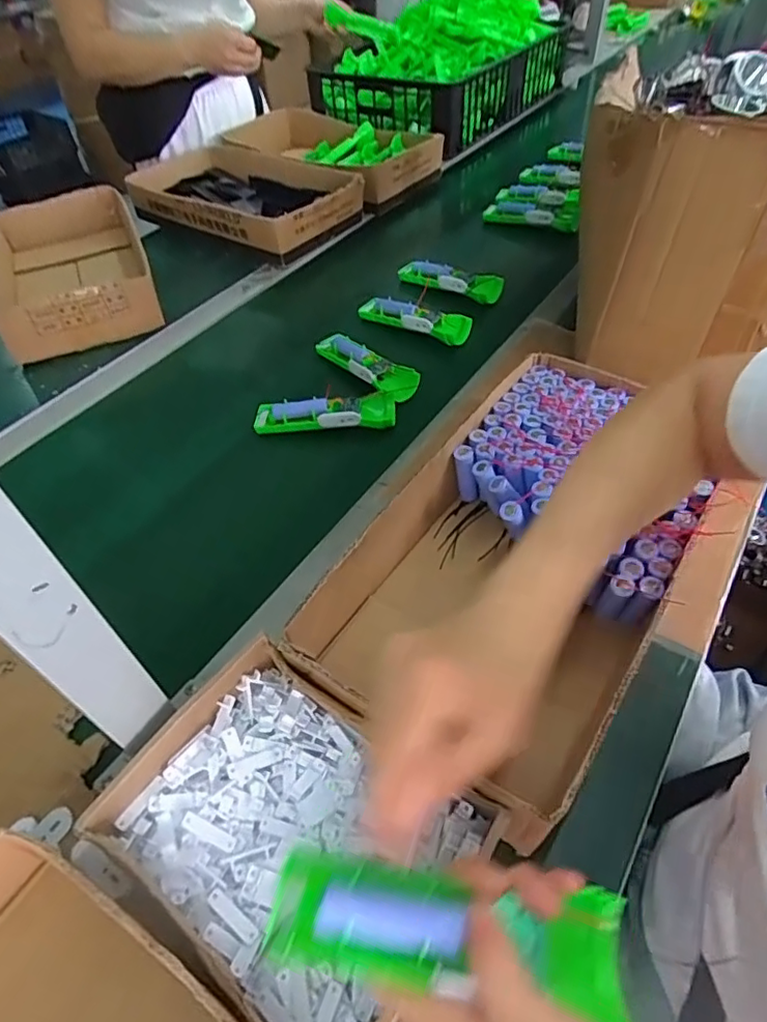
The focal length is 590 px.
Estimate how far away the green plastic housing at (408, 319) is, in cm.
81.4
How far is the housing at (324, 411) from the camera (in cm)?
68.3
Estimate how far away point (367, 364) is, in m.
0.727
